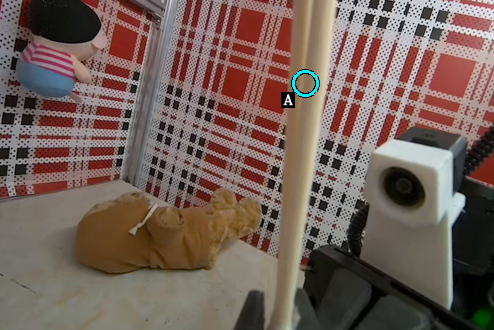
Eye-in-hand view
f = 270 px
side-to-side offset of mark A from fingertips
right 0.6 cm
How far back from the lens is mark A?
5.5 cm
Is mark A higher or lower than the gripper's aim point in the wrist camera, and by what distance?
up 7.5 cm
